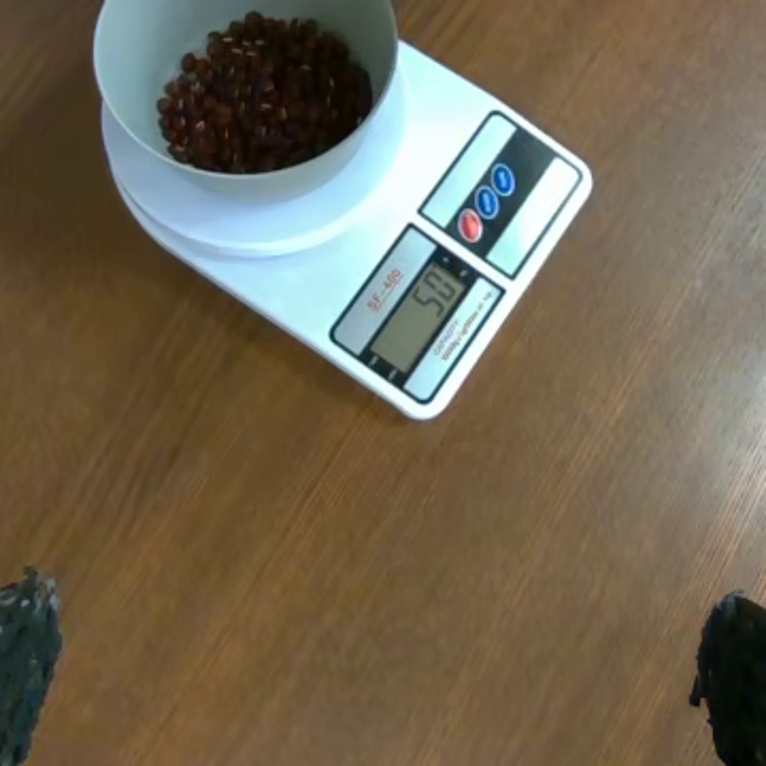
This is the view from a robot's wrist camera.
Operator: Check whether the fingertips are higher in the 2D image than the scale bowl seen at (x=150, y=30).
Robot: No.
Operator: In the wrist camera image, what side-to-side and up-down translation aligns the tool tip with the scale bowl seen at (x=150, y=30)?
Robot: The offset is 10.3cm left and 7.9cm up.
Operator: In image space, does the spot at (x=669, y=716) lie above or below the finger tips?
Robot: The spot at (x=669, y=716) appears below the finger tips in the picture.
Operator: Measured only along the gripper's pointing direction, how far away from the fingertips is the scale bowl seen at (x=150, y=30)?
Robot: Around 26.1cm forward.
